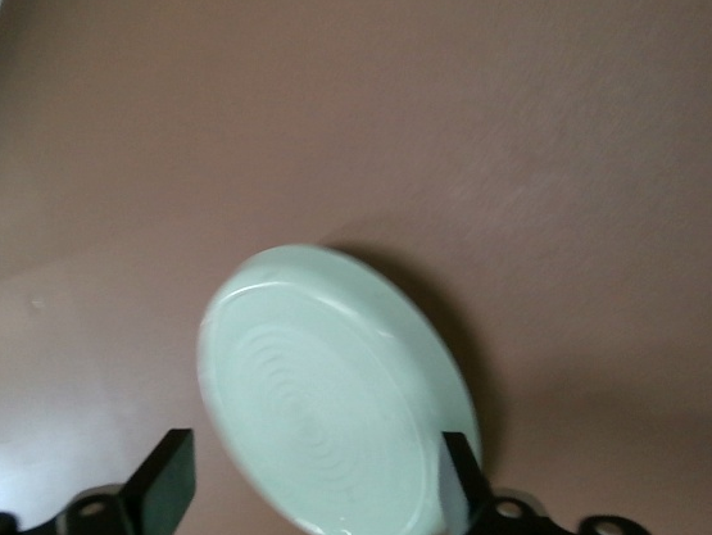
Q: What is the distance between the camera and the plate at [314, 450]?
A) 28.5 cm
B) 45.4 cm
A: A
Q: For this image, determine the depth of point [353, 286].
A) 23.6 cm
B) 16.4 cm
A: A
Q: Distance from camera to point [404, 493]: does it exceed 10 cm?
A) No
B) Yes
A: B
Q: Along the viewing direction, how far away is point [268, 169]?
A) 18.5 cm
B) 7.1 cm
C) 29.9 cm
D) 11.5 cm
A: C
Q: Between point [289, 77] and point [175, 359], how much farther out is the latter?
A) 4.2 cm
B) 6.8 cm
C) 18.2 cm
D) 11.1 cm
A: D
Q: What's the depth to point [581, 132]?
A) 5.7 cm
B) 10.4 cm
C) 35.3 cm
D) 19.2 cm
A: D
Q: What distance separates point [608, 110] from the camera?
A) 12.0 cm
B) 18.5 cm
C) 28.5 cm
A: B
Q: If I drew a straight line from point [581, 132] to the plate at [314, 450], how long would it be?
A) 84.5 cm
B) 42.4 cm
C) 21.3 cm
A: C
